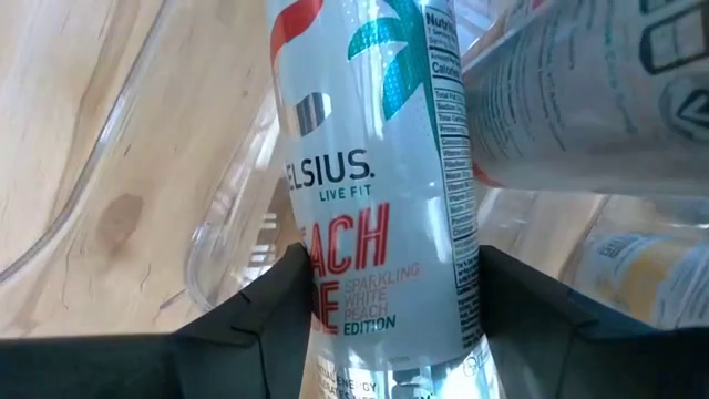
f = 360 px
Seen from the camera, the surface at (267, 178) lies further off than the white can near (381, 166) by about 99 mm.
The surface at (239, 280) has a depth from the camera of 184 mm.
When the surface at (98, 321) and the surface at (579, 108) are compared by distance to the camera, the closer is the surface at (579, 108).
The depth of the surface at (153, 218) is 179 mm.
Measured from the camera, the surface at (11, 270) is 175 mm away.
The estimated depth of the surface at (370, 245) from the camera is 84 mm.
